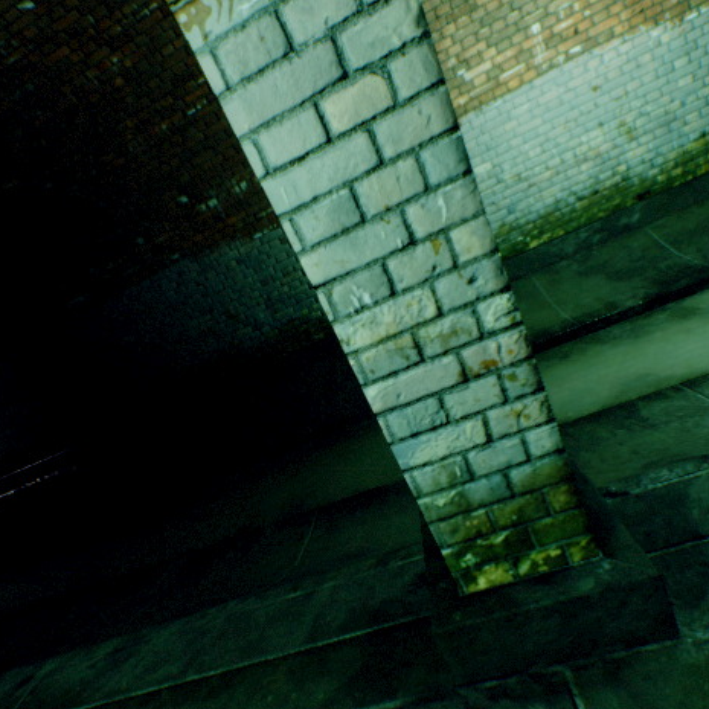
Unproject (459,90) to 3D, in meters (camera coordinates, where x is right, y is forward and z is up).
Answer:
(1.12, 5.56, 2.81)

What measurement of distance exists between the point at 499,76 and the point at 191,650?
5918 mm

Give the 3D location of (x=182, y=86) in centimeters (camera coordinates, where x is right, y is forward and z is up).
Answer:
(-185, 535, 283)

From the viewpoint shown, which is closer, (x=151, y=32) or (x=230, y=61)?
(x=230, y=61)

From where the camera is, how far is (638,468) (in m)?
2.26

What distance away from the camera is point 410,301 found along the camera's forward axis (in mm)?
1211

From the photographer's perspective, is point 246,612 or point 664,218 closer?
point 246,612

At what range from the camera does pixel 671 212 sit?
569 cm

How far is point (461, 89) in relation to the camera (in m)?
5.55

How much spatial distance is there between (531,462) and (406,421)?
355mm

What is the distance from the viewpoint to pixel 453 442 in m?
1.31

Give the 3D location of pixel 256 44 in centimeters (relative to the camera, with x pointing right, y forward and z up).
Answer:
(-21, 107, 64)

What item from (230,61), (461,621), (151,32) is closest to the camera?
(230,61)

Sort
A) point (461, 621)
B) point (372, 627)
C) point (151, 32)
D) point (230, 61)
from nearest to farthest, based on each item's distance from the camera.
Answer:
point (230, 61) < point (461, 621) < point (372, 627) < point (151, 32)

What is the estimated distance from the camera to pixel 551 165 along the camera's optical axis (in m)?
5.74

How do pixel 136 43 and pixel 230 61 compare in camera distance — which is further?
pixel 136 43

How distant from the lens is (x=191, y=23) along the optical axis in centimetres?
106

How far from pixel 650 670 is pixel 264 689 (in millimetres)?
1262

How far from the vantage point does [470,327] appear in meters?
1.22

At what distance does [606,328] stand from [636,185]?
82.0 inches

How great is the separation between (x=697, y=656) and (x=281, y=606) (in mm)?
1531

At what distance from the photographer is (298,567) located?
271cm

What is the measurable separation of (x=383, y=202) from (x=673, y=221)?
18.5 feet
